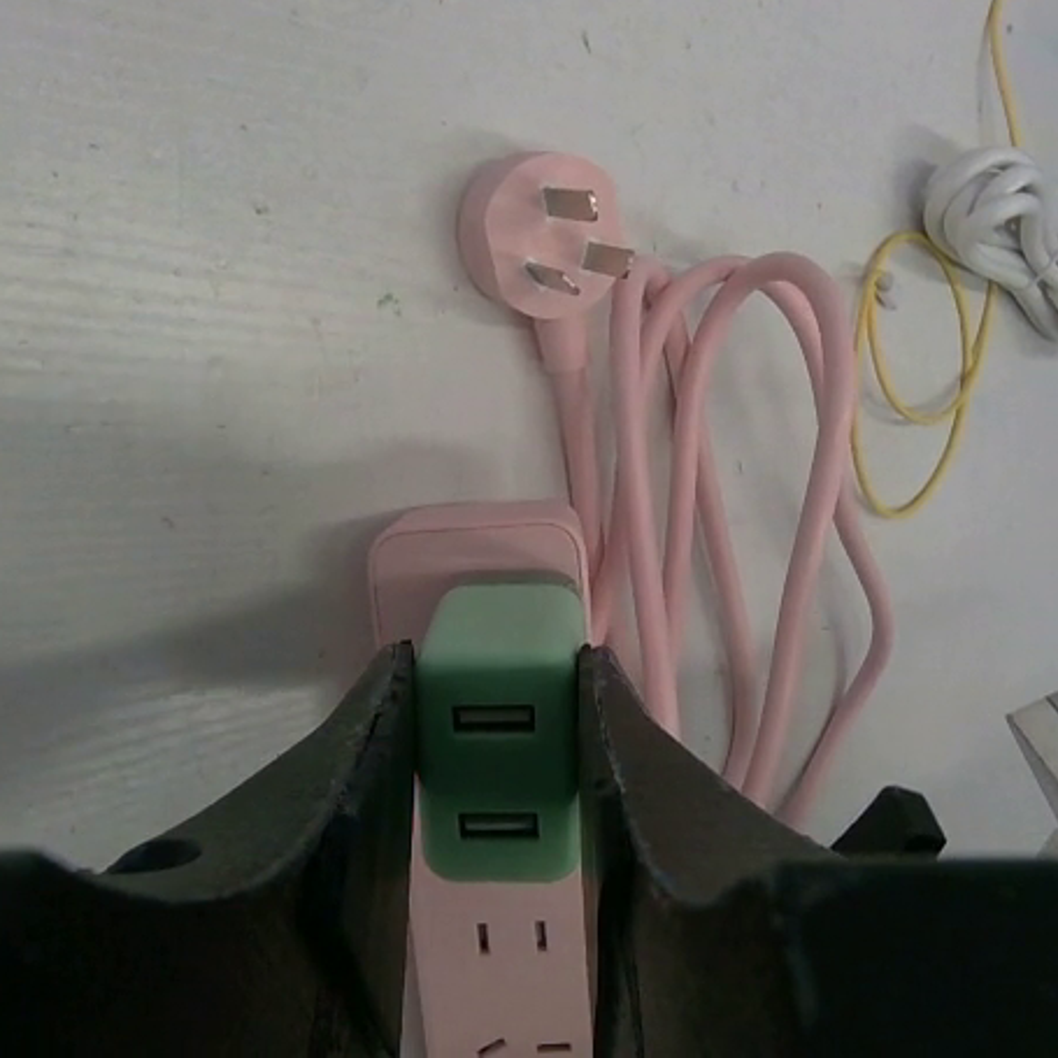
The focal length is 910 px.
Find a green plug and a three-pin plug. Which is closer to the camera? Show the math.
Green plug: at (491, 721), depth: about 13.5 cm
Three-pin plug: at (542, 231), depth: about 21.2 cm
Comparison: 13.5 < 21.2
Closer to the camera: green plug
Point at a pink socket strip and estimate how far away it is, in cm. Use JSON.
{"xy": [477, 552], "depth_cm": 17.1}
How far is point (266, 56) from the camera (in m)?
0.174
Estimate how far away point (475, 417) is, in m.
0.215
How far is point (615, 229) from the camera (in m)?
0.225
